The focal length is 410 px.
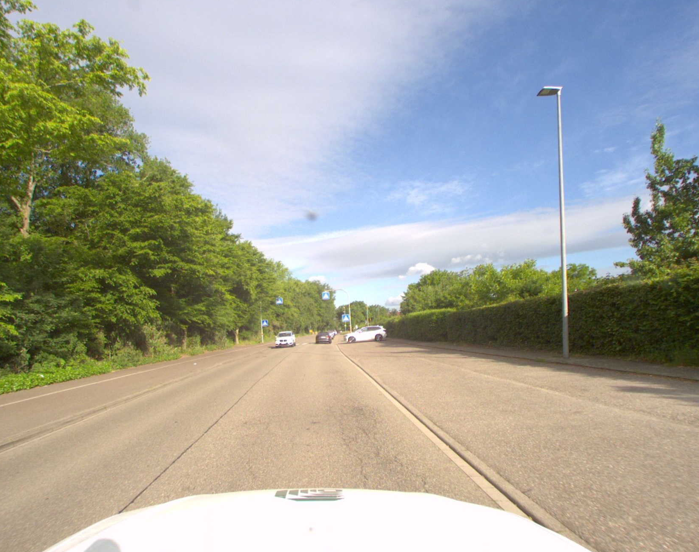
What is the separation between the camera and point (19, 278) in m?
13.8

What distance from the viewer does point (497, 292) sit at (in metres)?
23.0

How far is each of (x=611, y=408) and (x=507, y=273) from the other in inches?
686

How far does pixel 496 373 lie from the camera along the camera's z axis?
1122 centimetres

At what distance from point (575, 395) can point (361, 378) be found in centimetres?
557

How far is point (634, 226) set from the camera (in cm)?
1493

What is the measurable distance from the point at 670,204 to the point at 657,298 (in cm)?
352

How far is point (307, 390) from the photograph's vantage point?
388 inches

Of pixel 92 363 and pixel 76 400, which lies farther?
pixel 92 363

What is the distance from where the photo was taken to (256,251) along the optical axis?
51640 mm

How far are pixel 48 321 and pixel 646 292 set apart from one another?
779 inches

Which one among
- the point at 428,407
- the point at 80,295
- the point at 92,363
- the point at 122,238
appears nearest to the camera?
the point at 428,407

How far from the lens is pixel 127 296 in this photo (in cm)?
1870

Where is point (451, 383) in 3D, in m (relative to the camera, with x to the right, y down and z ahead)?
(2.38, 2.56, 9.98)

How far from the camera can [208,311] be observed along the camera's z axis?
32886 mm

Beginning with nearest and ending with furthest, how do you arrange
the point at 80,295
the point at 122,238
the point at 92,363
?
the point at 92,363
the point at 80,295
the point at 122,238

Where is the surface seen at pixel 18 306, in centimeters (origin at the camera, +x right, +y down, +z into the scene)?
(-1176, 100, 1335)

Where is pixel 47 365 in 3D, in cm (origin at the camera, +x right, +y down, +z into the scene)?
(-1026, 295, 1261)

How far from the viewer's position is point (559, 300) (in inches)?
610

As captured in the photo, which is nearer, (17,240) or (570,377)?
(570,377)

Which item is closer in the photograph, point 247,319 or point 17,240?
point 17,240

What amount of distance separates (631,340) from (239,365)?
14.6 metres

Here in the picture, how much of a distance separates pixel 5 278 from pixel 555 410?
1670 cm
